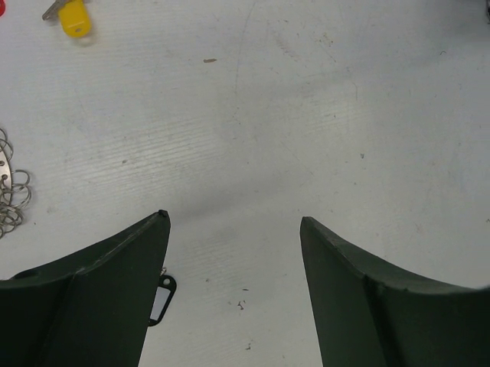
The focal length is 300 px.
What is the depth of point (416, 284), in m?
0.071
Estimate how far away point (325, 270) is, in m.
0.102
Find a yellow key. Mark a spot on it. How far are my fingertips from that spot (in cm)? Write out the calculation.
Where the fingertips would meet: pixel (233, 221), depth ≈ 14.9 cm
Yellow key: pixel (73, 15), depth ≈ 24.6 cm
Ahead = object depth - fingertip depth = 24.6 - 14.9 = 9.7 cm
Right of the fingertips ≈ -13.5 cm
Down from the fingertips ≈ -15.9 cm
Straight-line distance = sqrt(ahead^2 + right^2 + down^2) = sqrt(9.7^2 + (-13.5)^2 + (-15.9)^2) = 23.0 cm
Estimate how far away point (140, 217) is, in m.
0.272
